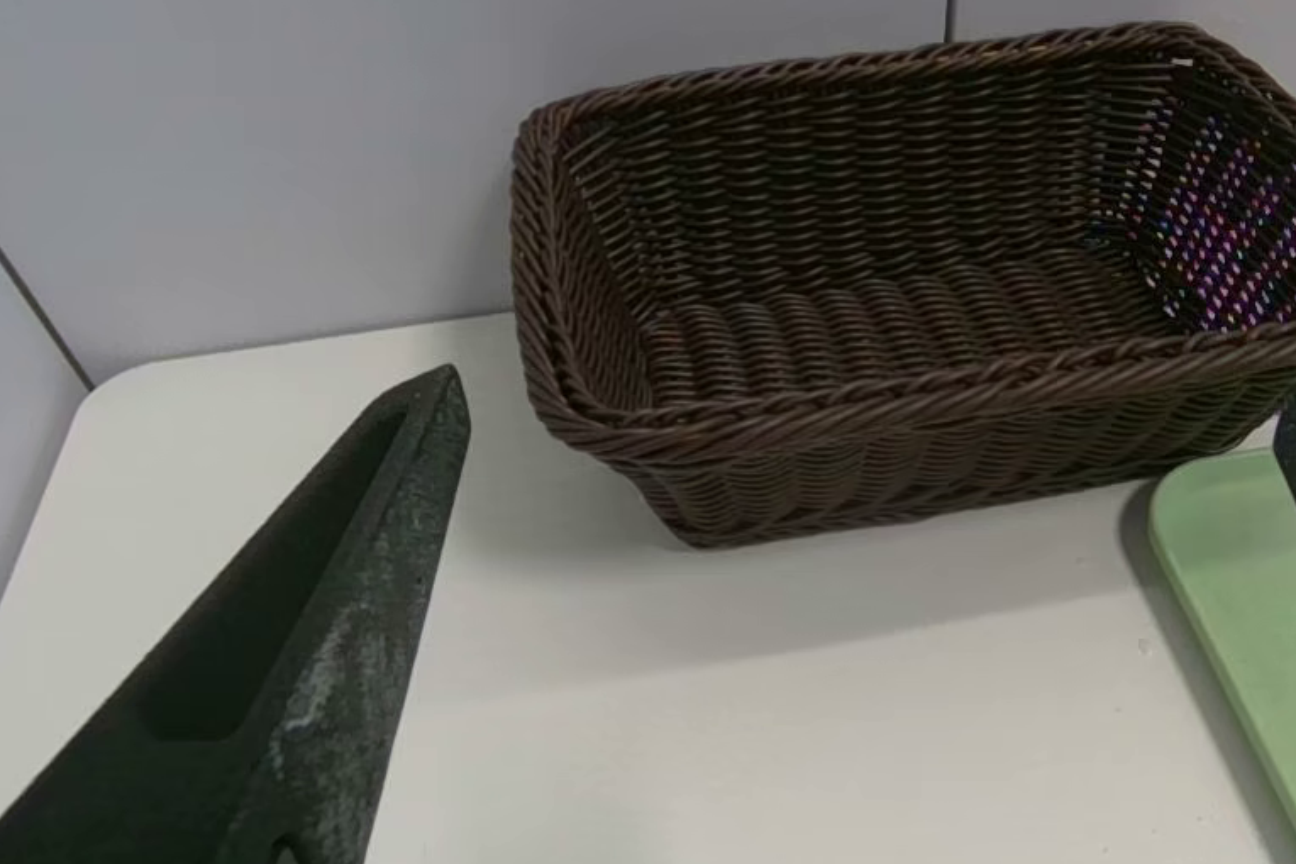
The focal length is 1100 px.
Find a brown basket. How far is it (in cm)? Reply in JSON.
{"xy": [954, 451], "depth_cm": 37.2}
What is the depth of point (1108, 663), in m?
0.37
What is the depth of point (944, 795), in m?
0.34
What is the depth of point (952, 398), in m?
0.32
